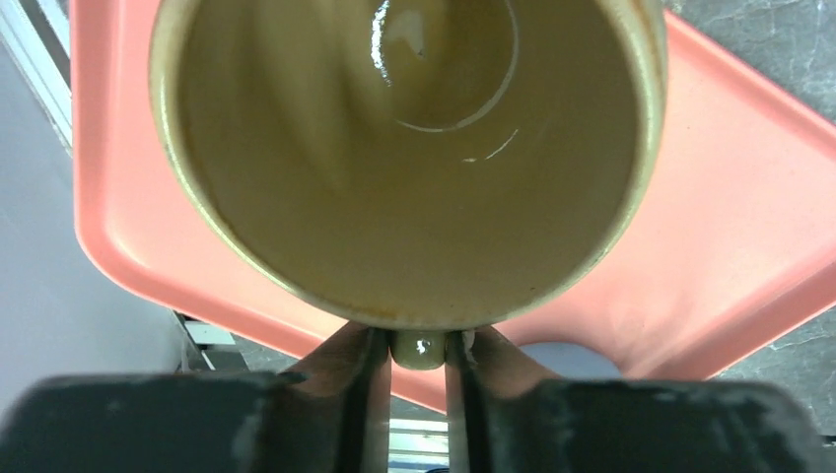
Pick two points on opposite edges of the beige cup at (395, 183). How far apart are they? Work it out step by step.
Real size ≈ 7.9 cm
Edge pixels: (181, 183), (647, 183)
Size in pixels = 647 - 181 = 466 px
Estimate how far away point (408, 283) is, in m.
0.095
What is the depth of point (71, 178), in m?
0.243
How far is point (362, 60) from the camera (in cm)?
12.6
